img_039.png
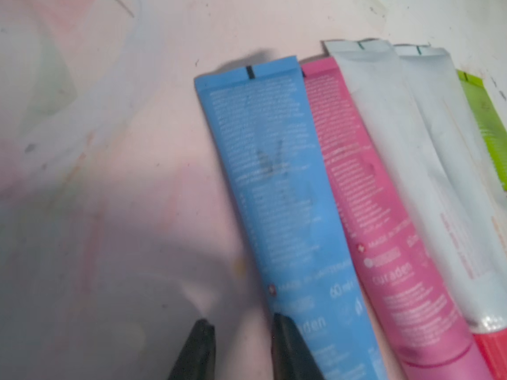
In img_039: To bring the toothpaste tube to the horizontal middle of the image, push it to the left.
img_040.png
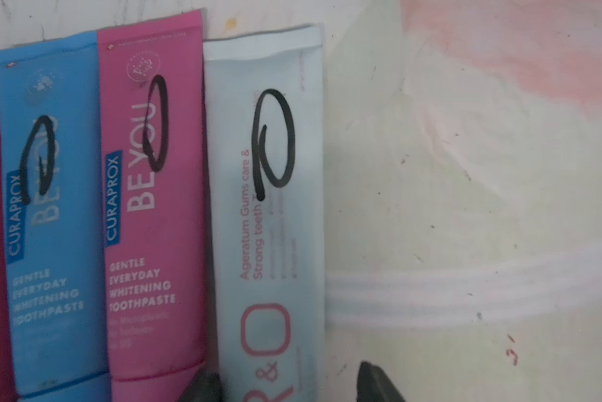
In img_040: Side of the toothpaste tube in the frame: left.
